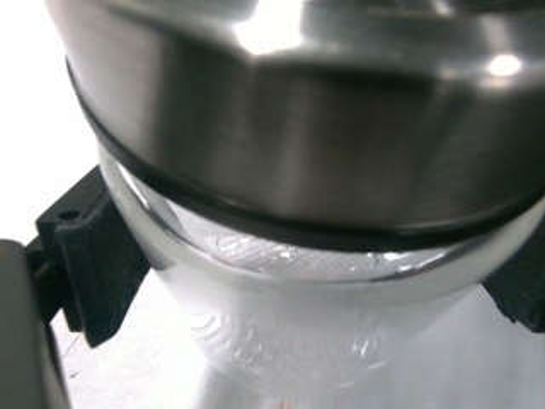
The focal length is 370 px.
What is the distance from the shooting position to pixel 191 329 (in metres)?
0.169

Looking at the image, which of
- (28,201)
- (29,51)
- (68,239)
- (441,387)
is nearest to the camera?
(68,239)

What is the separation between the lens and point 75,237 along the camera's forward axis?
0.234ft

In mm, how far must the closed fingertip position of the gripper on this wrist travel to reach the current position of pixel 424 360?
117

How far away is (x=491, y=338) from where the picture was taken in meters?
0.176

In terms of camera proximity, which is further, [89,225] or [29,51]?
[29,51]

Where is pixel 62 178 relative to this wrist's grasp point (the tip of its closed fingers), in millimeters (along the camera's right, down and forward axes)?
(-124, -10, 101)

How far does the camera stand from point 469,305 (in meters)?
0.185

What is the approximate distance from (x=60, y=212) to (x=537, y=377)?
0.672 feet

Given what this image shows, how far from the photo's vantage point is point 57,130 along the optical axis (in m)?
0.227

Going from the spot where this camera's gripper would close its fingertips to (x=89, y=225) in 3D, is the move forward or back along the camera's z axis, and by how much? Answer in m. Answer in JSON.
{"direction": "back", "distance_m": 0.035}

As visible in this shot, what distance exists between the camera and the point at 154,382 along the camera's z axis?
0.156 m

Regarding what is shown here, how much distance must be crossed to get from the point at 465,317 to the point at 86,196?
7.07 inches

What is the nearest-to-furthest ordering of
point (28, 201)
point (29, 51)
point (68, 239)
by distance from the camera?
point (68, 239) → point (28, 201) → point (29, 51)

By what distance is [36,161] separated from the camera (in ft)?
0.702

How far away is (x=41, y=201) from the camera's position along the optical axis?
19.9 cm

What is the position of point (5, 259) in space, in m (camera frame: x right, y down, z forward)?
(-0.048, 0.010, 0.067)

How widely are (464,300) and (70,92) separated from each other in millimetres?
269

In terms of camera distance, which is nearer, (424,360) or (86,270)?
(86,270)

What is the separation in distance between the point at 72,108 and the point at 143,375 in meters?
0.174

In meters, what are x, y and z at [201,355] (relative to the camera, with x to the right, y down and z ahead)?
(-0.031, 0.066, 0.163)

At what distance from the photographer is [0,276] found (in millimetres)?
63

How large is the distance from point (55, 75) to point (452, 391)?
299mm

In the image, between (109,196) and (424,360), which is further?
(424,360)

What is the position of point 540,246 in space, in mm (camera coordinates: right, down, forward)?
(55, 9, 74)

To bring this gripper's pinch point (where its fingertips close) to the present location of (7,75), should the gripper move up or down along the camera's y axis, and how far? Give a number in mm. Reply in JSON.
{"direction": "up", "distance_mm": 82}

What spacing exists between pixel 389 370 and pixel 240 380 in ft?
0.221
